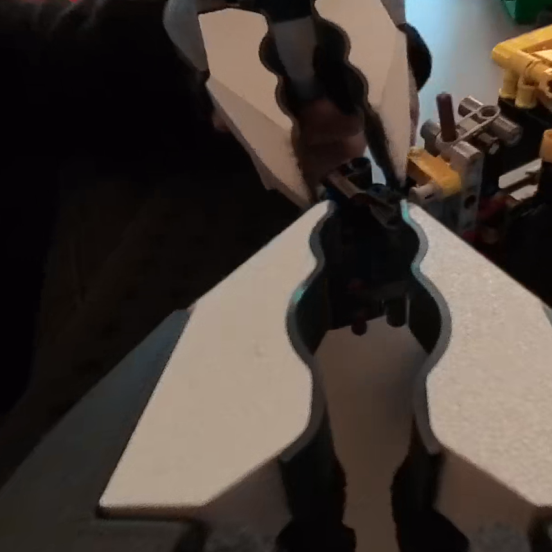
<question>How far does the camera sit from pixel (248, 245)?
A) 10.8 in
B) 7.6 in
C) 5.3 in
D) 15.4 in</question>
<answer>A)</answer>
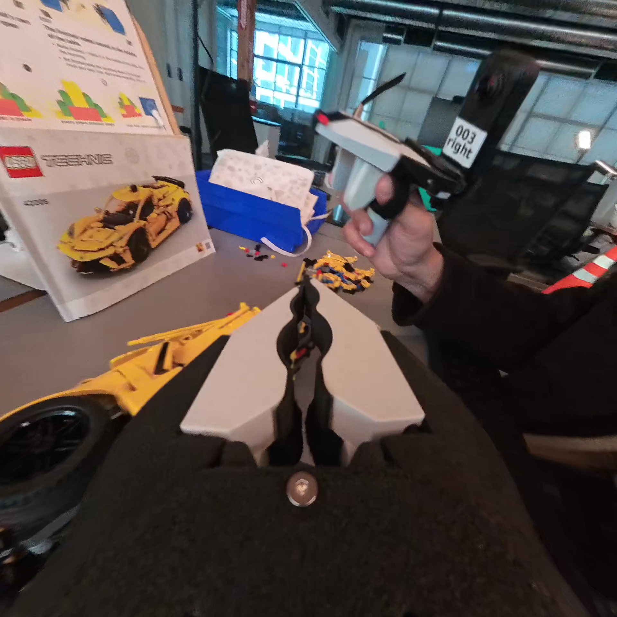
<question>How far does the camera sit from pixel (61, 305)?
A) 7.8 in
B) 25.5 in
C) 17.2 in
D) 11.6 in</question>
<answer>D)</answer>
